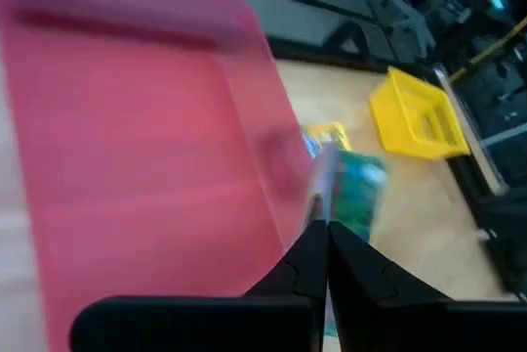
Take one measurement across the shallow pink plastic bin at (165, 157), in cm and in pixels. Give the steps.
True size: about 19.4 cm
Opposite edges: (24, 176), (297, 128)
Size in pixels = sqrt((297 - 24)^2 + (176 - 128)^2) = 277 px
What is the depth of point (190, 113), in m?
0.29
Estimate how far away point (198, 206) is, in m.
0.26
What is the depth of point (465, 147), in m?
0.49
